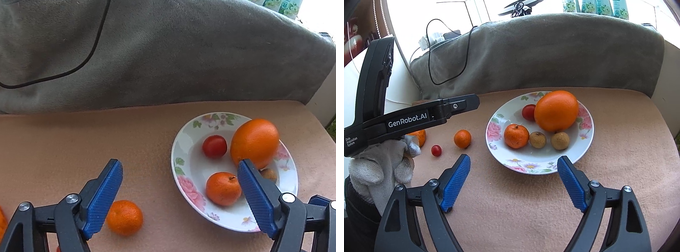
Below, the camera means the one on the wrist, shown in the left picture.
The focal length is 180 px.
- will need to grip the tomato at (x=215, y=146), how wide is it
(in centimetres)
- That'd be about 3.4 cm.
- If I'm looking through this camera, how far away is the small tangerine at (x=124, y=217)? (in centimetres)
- Maybe 14.0 cm.
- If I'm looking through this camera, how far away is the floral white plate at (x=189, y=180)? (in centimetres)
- Approximately 19.3 cm.
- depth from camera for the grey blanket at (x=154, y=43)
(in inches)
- That's 7.7 in.
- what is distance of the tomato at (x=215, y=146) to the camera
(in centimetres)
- The tomato at (x=215, y=146) sits about 22.8 cm away.
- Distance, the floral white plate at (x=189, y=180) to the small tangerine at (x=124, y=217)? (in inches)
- About 3.3 in, straight-line.
